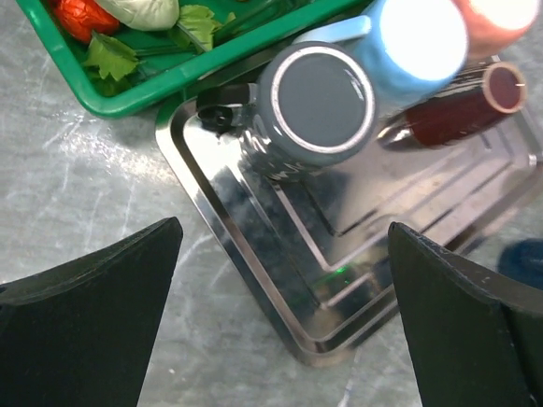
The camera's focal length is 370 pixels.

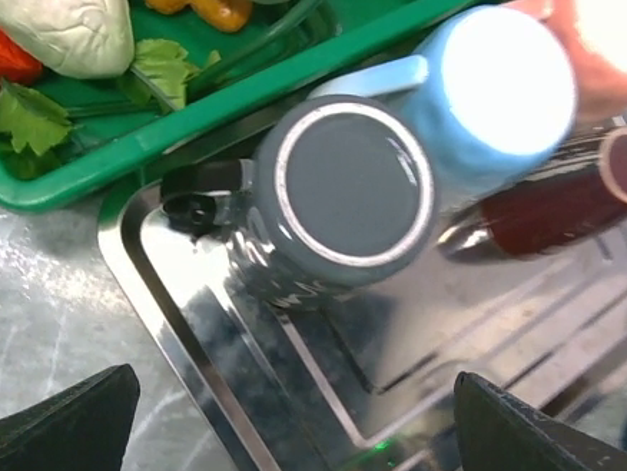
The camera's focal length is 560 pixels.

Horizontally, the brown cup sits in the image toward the right.
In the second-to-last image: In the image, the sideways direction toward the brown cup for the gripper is right.
